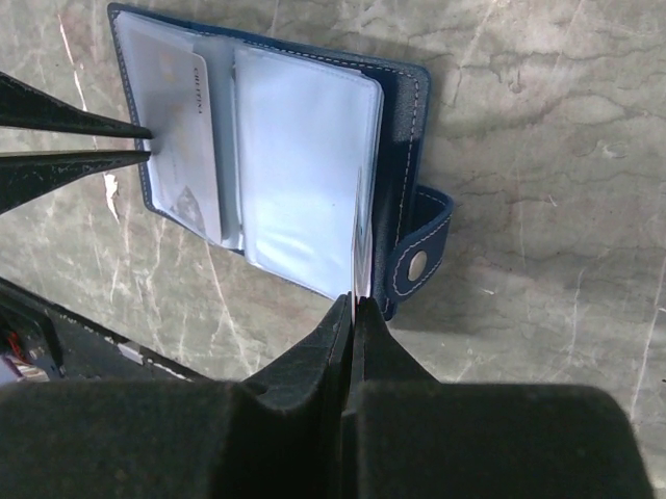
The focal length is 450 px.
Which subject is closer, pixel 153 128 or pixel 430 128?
pixel 430 128

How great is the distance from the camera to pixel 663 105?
111 millimetres

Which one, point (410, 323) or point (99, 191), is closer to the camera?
point (410, 323)

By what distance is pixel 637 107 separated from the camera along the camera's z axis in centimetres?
11.5

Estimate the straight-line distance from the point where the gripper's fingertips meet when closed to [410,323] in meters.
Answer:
0.051

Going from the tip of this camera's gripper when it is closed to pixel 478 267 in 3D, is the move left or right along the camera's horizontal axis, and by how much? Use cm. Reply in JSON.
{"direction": "right", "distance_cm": 4.5}

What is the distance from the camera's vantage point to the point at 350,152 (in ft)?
0.513

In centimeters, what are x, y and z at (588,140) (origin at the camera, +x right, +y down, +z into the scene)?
(7.5, -3.2, 12.5)

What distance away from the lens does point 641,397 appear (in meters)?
0.146

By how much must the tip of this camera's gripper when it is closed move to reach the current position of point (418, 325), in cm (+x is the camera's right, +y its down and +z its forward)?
(2.8, 1.4, 4.0)

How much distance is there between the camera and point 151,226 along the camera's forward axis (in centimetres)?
27.4

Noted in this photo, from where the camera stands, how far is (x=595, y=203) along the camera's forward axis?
0.130 metres

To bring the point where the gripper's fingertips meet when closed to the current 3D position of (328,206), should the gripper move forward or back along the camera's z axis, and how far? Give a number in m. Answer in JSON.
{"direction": "forward", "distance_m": 0.024}

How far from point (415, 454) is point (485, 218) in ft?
0.441

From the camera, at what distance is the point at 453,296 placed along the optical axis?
174 mm

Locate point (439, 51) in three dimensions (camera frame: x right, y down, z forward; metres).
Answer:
(0.034, -0.063, 0.139)

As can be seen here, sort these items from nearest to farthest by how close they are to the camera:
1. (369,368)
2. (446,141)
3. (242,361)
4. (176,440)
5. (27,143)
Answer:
(176,440) → (369,368) → (446,141) → (242,361) → (27,143)

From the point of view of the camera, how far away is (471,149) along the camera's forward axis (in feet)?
0.479

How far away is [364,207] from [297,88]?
0.156 ft

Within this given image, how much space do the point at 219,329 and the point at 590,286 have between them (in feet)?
0.685

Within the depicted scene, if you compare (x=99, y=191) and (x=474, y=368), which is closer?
(x=474, y=368)

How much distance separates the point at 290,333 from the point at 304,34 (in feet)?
0.474

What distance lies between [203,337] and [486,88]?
0.749 feet

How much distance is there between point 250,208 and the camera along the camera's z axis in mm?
200

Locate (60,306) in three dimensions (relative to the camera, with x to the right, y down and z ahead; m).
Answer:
(-0.235, 0.049, 0.412)

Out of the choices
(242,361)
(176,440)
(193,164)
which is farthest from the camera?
(242,361)

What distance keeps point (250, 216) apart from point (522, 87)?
0.123m
